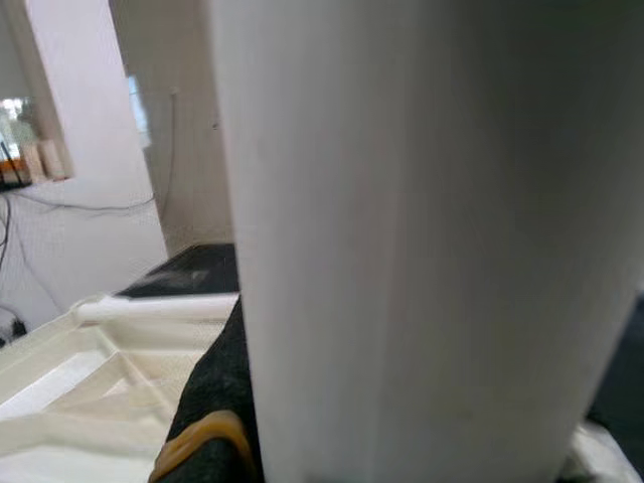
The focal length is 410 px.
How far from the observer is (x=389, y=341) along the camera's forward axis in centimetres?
5.4

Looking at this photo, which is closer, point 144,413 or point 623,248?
point 623,248

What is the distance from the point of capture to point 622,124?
42 mm

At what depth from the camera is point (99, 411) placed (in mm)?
380

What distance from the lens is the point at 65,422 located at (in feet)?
1.203

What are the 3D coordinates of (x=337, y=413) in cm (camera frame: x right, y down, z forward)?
(0.2, 2.7, 6.1)

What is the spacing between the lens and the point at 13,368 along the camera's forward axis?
472mm

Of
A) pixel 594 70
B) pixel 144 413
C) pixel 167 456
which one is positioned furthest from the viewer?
pixel 144 413

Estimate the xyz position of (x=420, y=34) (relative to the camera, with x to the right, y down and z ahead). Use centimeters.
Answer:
(0.9, -2.0, 4.0)

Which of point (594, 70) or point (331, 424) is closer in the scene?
point (594, 70)

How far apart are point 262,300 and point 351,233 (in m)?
0.019

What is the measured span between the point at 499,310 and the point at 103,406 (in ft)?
1.441

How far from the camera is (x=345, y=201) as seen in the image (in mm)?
48

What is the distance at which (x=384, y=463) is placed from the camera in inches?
2.46

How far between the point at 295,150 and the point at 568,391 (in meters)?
0.051

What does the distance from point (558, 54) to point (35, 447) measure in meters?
0.453

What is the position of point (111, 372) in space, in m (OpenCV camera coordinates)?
(-0.238, 0.151, 0.442)

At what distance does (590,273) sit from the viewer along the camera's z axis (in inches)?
1.93

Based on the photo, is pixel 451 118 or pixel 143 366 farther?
pixel 143 366

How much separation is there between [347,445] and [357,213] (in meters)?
0.038

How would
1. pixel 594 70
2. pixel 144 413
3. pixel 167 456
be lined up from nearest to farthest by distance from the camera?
pixel 594 70 < pixel 167 456 < pixel 144 413

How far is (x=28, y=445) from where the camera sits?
1.129 ft
